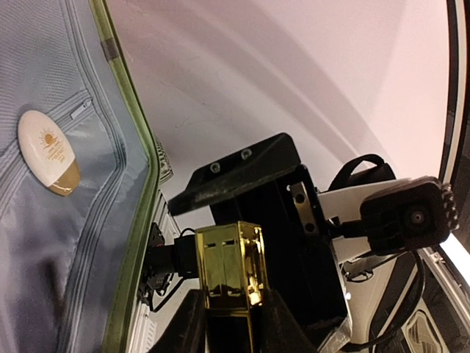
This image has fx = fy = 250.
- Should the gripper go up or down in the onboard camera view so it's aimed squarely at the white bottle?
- up
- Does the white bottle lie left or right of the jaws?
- left
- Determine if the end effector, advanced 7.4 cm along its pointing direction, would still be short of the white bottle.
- yes
